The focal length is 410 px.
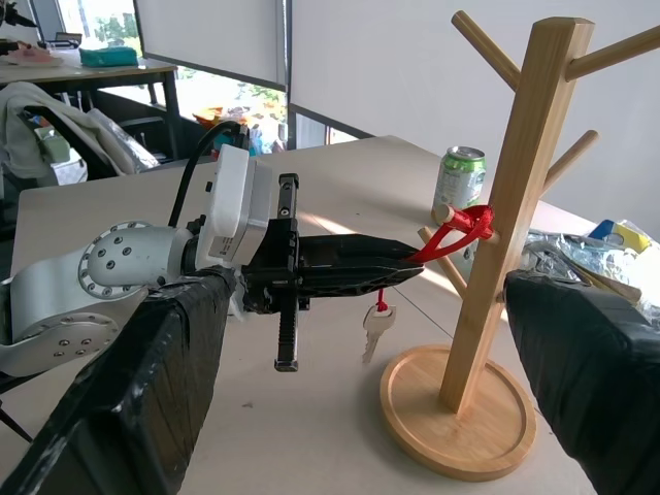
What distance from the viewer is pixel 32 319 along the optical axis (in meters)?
0.228

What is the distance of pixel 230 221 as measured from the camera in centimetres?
18.2

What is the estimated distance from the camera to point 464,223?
210 mm

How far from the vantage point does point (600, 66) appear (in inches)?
7.42

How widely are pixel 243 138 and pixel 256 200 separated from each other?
4.7 cm

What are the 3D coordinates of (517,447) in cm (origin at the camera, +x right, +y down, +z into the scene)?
(13.8, 14.2, 28.6)

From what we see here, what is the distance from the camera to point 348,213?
2.083 feet

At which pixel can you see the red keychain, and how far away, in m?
(454, 228), 0.210 m

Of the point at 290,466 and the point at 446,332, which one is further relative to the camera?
the point at 446,332

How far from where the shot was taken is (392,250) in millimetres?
243

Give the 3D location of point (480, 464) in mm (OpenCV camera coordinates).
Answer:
(107, 149, 276)

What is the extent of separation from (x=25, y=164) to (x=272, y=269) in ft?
3.845

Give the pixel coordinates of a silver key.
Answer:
(373, 327)

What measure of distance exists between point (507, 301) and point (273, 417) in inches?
10.52

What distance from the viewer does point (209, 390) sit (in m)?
0.087

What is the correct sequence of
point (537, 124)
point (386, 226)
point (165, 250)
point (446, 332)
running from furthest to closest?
point (386, 226) > point (446, 332) > point (165, 250) > point (537, 124)

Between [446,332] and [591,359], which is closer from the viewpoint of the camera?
[591,359]

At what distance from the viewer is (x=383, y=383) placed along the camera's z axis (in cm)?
33.1

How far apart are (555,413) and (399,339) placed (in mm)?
325
